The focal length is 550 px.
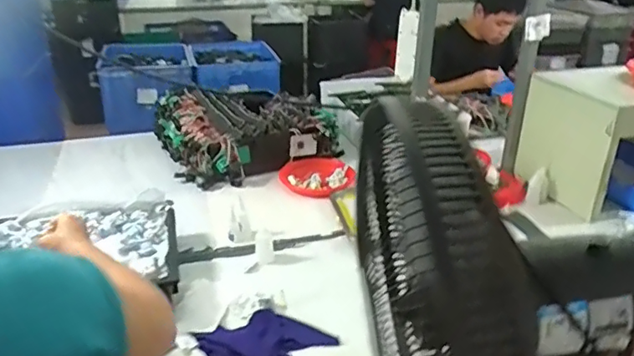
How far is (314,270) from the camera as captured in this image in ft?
3.694

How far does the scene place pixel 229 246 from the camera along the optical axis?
4.120ft

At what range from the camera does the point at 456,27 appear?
94.68 inches

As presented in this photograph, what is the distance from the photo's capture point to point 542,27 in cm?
140.3

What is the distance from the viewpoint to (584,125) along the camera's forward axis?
58.52 inches

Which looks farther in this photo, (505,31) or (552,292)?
(505,31)

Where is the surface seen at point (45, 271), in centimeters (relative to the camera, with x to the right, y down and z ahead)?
(-25.0, 8.6, 50.6)

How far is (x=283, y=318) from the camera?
38.81 inches

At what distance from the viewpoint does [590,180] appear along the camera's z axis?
58.38 inches

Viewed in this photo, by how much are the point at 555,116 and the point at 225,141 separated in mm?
892

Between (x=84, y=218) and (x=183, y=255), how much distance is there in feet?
0.718

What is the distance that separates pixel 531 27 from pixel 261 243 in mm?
868

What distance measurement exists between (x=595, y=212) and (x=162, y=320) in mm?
1051

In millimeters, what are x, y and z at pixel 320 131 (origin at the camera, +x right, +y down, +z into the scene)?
(11, -131, 1556)

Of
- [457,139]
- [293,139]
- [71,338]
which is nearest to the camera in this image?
[457,139]

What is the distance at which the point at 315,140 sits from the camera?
1.578 m

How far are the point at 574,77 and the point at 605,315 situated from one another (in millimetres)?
1105

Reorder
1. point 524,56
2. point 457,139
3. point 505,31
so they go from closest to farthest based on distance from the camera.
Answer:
point 457,139
point 524,56
point 505,31

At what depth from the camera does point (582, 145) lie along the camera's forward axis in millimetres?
1500

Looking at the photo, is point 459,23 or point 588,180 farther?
point 459,23

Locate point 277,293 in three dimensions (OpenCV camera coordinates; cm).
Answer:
(-7.5, 21.8, 103.6)

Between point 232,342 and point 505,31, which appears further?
point 505,31

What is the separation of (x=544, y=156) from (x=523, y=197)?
0.449 feet
